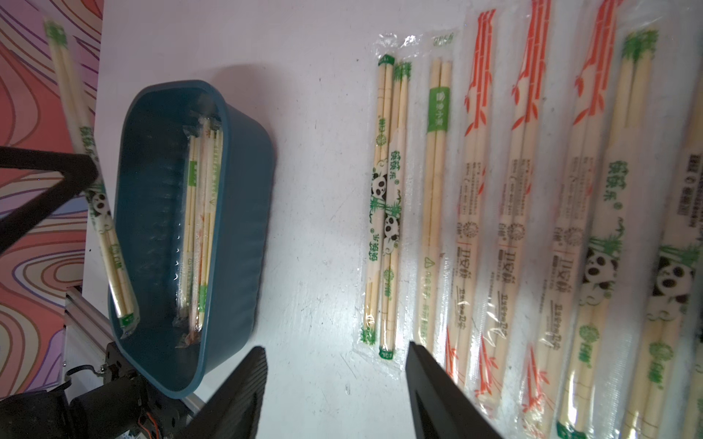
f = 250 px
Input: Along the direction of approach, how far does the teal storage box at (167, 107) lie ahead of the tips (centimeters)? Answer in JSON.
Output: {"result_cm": 19.9}
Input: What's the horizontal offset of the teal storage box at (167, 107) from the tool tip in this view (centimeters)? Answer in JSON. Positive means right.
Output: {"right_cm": -17.5}
